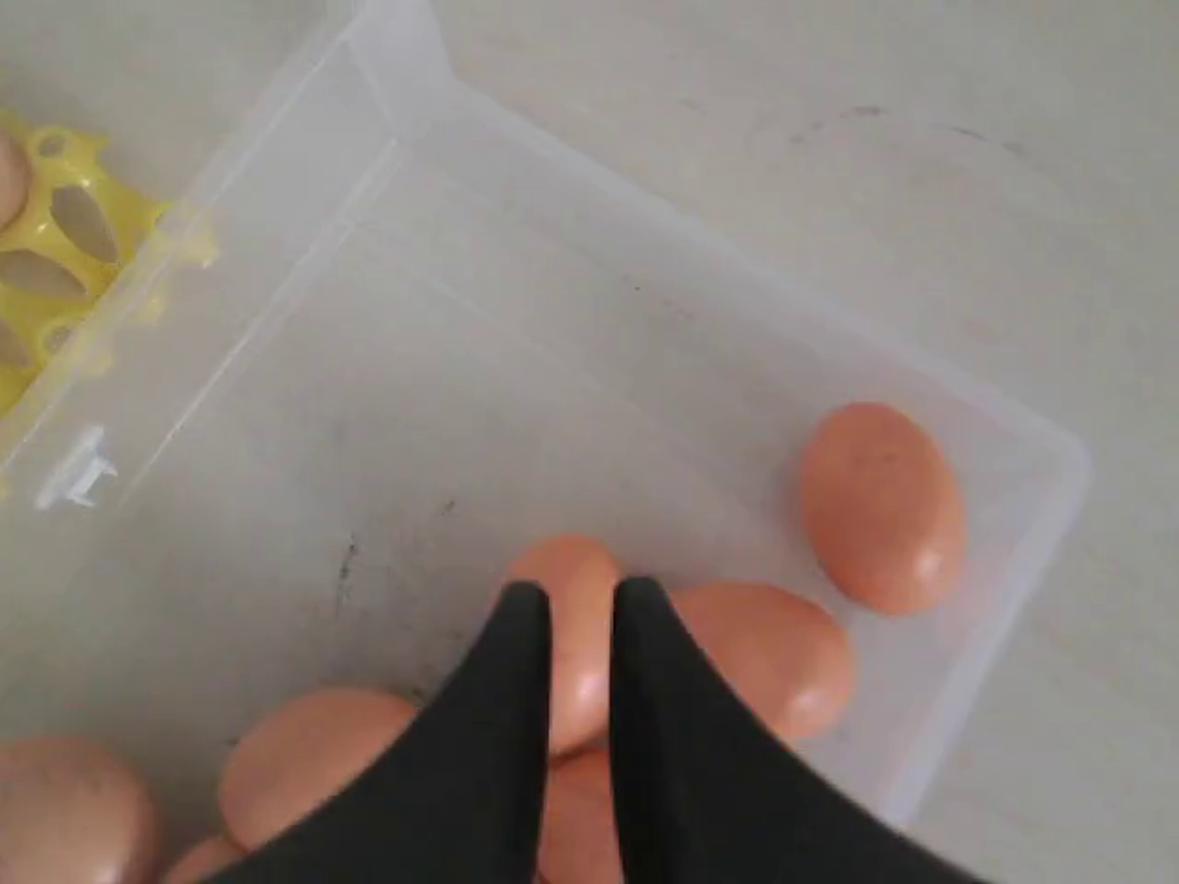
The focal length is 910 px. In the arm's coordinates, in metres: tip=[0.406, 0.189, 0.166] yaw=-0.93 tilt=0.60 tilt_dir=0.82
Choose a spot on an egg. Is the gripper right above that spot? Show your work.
Egg: at (577, 562)
Where the gripper would land: (636, 629)
Gap right in the picture ≈ -0.015 m
Gap up in the picture ≈ 0.019 m
Picture right, in the arm's axes = (cos(yaw), sin(yaw)) = (cos(-0.93), sin(-0.93)) = (0.598, -0.802)
Picture up, in the arm's axes = (-sin(yaw), cos(yaw)) = (0.802, 0.598)
Move = gap right · picture right + gap up · picture up = -0.015 · (0.598, -0.802) + 0.019 · (0.802, 0.598) = (0.006, 0.023) m
New position = tip + move = (0.406, 0.189) + (0.006, 0.023) = (0.412, 0.212) m
Distance to move = √(0.006² + 0.023²) = 0.024 m
Lined up (within 0.02 m)? 0.024 ≥ 0.02, so no
